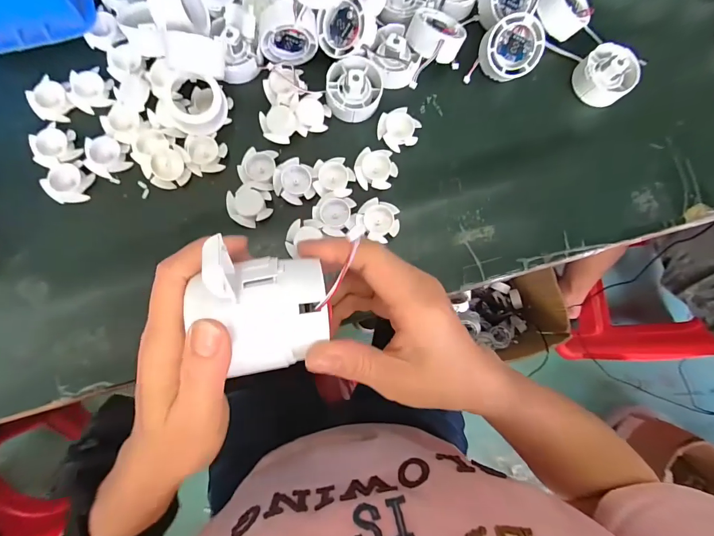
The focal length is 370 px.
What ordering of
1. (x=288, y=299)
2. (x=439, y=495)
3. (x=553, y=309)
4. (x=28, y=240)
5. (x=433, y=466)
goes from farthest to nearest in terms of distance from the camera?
(x=553, y=309) → (x=28, y=240) → (x=433, y=466) → (x=439, y=495) → (x=288, y=299)

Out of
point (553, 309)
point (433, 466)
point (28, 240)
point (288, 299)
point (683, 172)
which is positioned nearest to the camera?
point (288, 299)

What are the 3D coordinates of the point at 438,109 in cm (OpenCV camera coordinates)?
(8.2, -16.2, 38.0)

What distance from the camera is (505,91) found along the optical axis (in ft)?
1.296

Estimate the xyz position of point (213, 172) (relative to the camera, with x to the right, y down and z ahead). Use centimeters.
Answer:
(-13.8, -9.2, 34.7)

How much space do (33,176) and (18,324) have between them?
0.439 feet

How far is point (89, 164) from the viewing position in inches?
12.87

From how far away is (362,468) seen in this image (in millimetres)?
277

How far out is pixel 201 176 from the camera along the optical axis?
345 mm

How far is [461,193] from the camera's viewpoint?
363 millimetres

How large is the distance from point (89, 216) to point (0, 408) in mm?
178

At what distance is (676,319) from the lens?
1134mm

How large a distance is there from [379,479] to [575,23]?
456 mm

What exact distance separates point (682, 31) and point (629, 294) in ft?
3.999

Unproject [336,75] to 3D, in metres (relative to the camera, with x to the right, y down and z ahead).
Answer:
(-0.021, -0.187, 0.357)

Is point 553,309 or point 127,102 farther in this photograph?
point 553,309

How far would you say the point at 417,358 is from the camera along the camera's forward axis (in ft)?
0.637

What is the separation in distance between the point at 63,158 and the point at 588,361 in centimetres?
121.1

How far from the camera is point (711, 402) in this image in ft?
3.718

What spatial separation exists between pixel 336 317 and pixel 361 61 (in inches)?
10.19

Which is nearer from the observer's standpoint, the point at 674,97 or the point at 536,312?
the point at 674,97

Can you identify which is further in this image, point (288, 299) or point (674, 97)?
point (674, 97)

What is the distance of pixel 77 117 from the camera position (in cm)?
34.0
